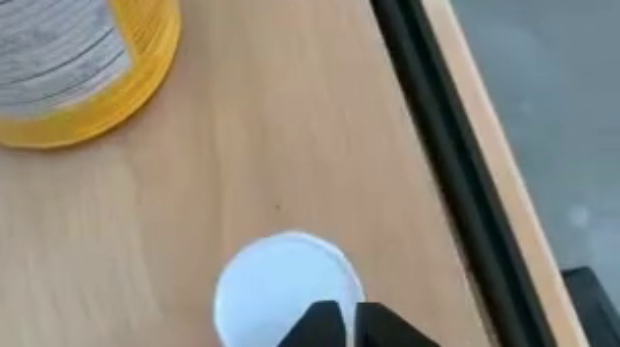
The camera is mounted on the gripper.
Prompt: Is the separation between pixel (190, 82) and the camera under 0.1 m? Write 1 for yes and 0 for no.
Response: 0

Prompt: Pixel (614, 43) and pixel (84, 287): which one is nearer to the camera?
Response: pixel (84, 287)

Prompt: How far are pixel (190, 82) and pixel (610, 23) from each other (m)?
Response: 1.35 m

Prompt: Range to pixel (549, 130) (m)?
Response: 1.28 m

